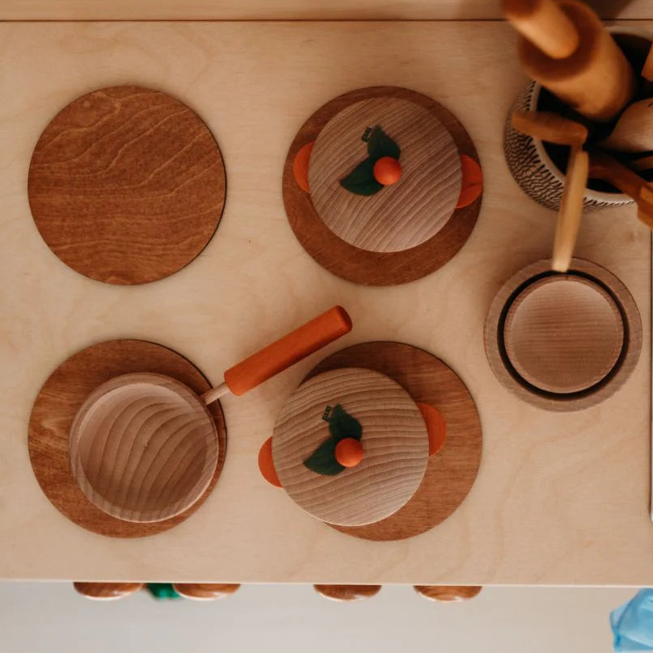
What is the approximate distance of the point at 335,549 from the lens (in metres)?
0.66

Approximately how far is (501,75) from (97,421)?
1.56 feet

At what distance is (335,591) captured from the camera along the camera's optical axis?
85cm

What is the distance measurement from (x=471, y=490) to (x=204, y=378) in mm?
265

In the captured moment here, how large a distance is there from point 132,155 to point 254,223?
128mm

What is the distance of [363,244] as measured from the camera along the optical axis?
0.59 metres

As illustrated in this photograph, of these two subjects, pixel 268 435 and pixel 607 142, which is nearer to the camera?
pixel 607 142

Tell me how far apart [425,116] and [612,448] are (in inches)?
13.4

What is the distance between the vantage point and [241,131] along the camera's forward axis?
2.17ft

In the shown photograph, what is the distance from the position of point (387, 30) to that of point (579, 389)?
0.36m

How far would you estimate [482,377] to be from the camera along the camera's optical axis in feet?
2.12

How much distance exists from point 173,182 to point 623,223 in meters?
0.41

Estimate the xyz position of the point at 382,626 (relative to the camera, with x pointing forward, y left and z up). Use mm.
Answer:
(1285, -102, -541)

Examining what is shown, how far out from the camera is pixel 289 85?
25.9 inches

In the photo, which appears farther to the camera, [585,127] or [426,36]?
[426,36]

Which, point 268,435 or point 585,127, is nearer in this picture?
point 585,127

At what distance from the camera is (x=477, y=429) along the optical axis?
2.11ft

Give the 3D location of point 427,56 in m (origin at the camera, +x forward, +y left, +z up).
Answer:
(0.64, -0.09, 0.24)

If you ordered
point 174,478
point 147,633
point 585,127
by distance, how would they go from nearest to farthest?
point 585,127 < point 174,478 < point 147,633

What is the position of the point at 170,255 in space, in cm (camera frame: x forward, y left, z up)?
(66, 14, 6)

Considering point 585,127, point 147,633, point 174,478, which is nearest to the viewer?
point 585,127

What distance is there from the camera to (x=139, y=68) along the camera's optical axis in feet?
2.20

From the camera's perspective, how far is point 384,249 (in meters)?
0.59
